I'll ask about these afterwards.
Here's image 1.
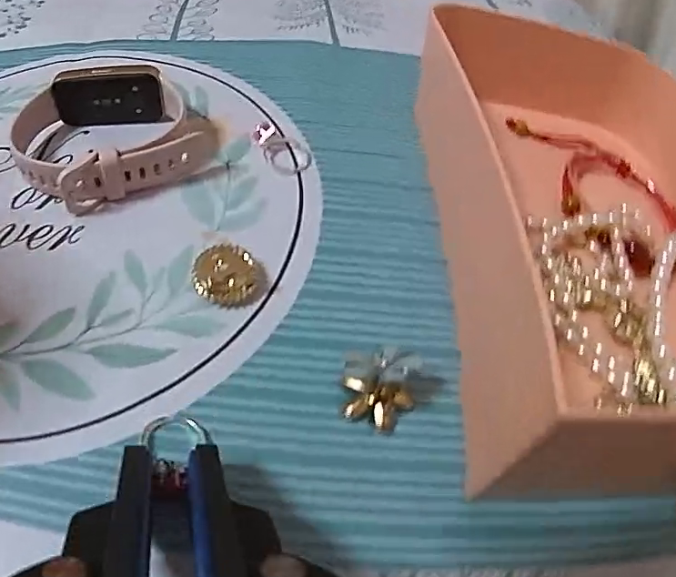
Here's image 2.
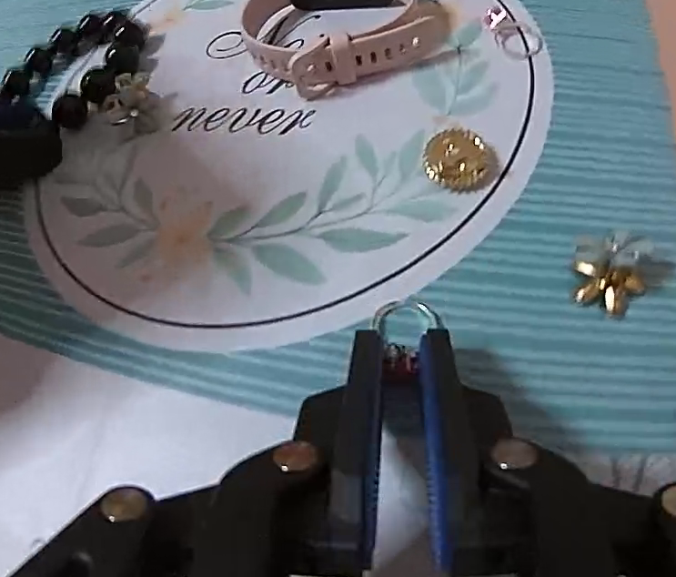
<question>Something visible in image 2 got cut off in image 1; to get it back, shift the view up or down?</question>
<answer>Down.</answer>
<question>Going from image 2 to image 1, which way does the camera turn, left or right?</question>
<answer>Right.</answer>
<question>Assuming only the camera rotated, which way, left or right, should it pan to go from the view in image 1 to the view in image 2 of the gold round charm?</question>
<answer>Left.</answer>
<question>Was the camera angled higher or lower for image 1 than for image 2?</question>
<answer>Higher.</answer>
